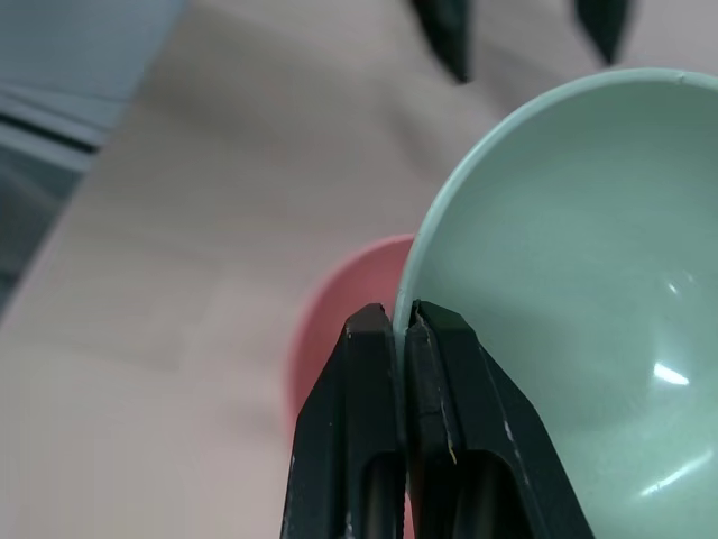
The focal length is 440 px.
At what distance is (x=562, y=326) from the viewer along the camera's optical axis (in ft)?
0.410

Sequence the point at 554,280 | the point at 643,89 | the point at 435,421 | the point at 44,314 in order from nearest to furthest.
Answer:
the point at 435,421 < the point at 643,89 < the point at 554,280 < the point at 44,314

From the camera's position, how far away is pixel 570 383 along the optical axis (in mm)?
128

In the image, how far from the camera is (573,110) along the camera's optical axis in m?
0.088

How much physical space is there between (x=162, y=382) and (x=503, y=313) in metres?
0.143

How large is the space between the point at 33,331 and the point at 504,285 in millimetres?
181

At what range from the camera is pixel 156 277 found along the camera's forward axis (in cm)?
20.1

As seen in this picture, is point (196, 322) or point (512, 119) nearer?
point (512, 119)

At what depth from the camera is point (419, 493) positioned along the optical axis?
65 mm

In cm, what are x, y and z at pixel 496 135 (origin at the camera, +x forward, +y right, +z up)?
(8.0, 2.6, 2.4)

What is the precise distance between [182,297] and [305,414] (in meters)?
0.151

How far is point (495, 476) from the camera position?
2.34 inches

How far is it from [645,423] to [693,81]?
0.097 meters

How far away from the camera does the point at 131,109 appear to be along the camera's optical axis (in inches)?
8.77

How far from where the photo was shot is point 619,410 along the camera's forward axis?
0.131 m

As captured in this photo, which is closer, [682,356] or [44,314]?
[682,356]

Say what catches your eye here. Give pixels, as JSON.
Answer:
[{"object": "pink bowl", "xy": [334, 294]}]

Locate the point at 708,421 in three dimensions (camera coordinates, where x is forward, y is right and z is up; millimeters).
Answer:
(131, 107, -46)
